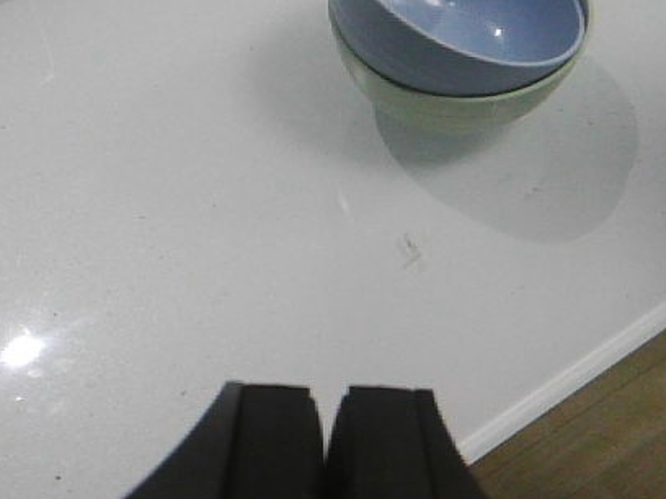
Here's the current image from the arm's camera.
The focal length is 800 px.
Distance of the spot at (88, 207) relative to the spot at (137, 390)?
A. 20.5 centimeters
B. 5.7 centimeters
C. 10.8 centimeters
C

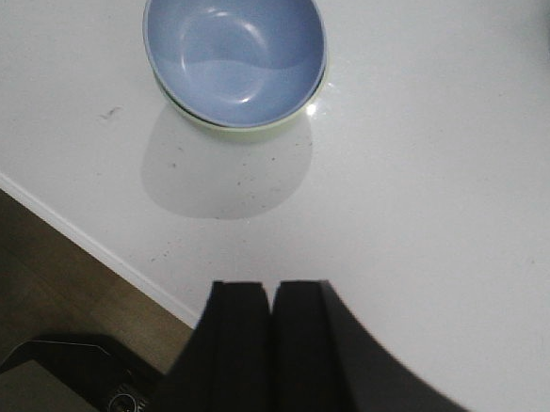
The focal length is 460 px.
Distance of the spot at (496, 178) relative to the spot at (420, 20)?
A. 10.2 centimeters
B. 17.0 centimeters
B

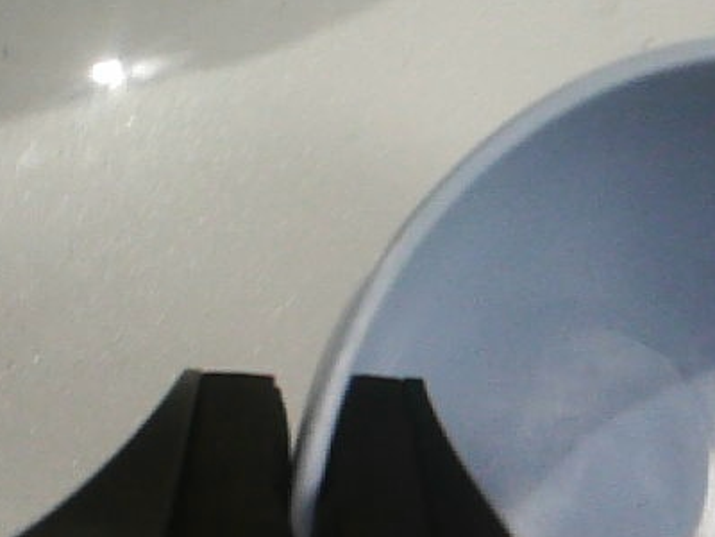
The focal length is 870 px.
Distance of the spot at (563, 228) relative to the spot at (655, 460)?
A. 2.7 centimeters
B. 1.4 centimeters
C. 9.7 centimeters
D. 5.1 centimeters
D

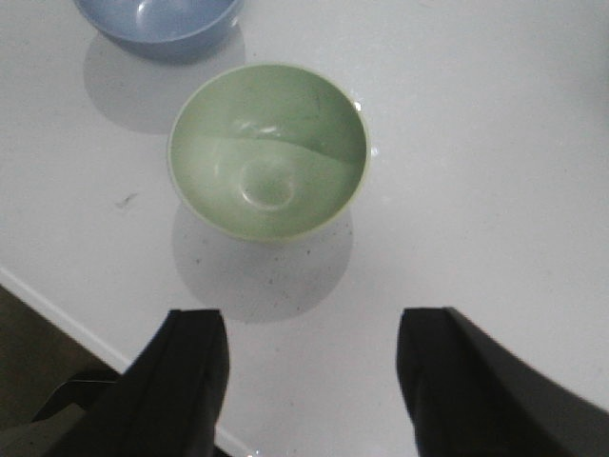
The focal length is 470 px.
Distance of the spot at (483, 124) relative to the spot at (272, 224)?
A. 88.5 centimeters
B. 41.2 centimeters
C. 19.2 centimeters
C

